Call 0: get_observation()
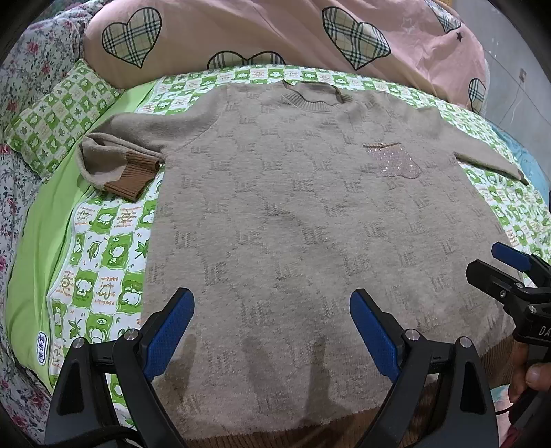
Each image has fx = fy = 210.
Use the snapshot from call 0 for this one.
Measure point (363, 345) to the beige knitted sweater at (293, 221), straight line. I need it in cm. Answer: 13.8
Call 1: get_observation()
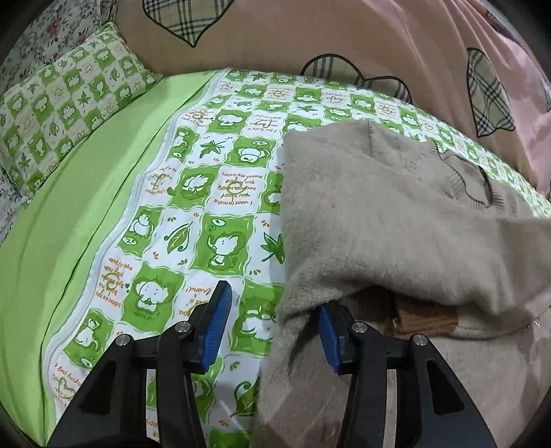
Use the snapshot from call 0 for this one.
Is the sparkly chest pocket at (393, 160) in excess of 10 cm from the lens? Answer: Yep.
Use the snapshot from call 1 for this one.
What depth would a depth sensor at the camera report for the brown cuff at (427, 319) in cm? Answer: 9.9
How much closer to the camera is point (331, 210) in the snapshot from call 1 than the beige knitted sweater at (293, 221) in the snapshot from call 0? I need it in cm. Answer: 9.8
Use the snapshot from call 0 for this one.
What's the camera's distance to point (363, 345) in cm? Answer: 14.4
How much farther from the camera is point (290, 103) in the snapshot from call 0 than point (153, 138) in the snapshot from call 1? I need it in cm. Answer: 14.4
